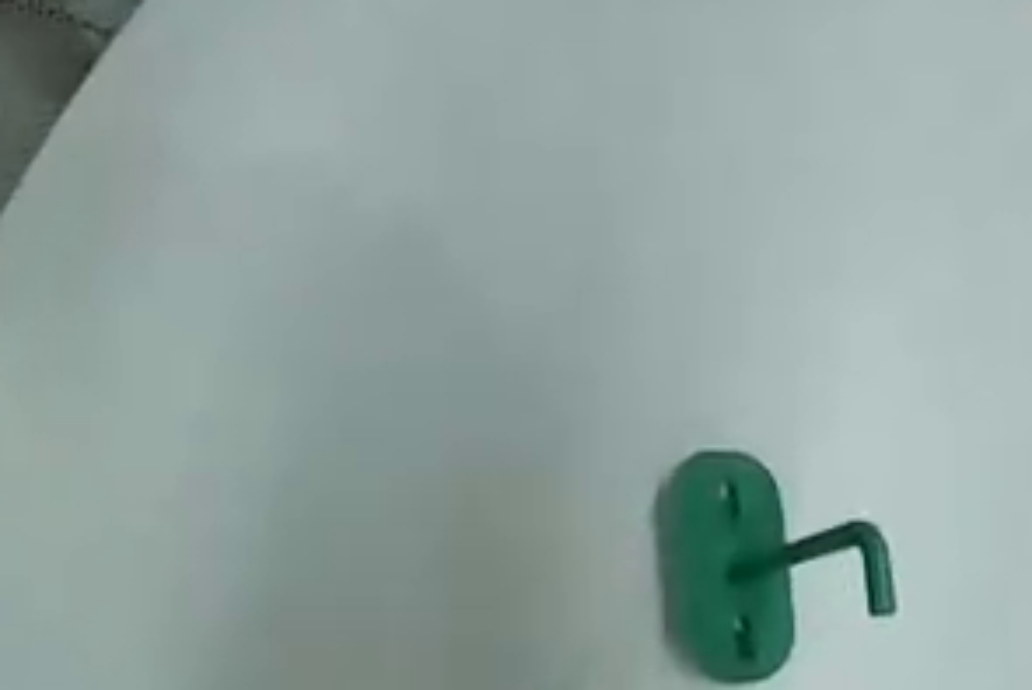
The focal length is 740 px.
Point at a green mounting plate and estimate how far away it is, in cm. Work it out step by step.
Location: (718, 513)
Edges: (714, 452), (736, 682)
Apparent size = sqrt((736 - 714)^2 + (682 - 452)^2) = 231 px
True size: about 4.4 cm
Distance from the camera = focal length * true size / apparent size = 740 * 4.4 / 231 = 14.1 cm
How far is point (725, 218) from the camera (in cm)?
16.2
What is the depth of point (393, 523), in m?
0.147
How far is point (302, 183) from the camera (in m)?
0.172
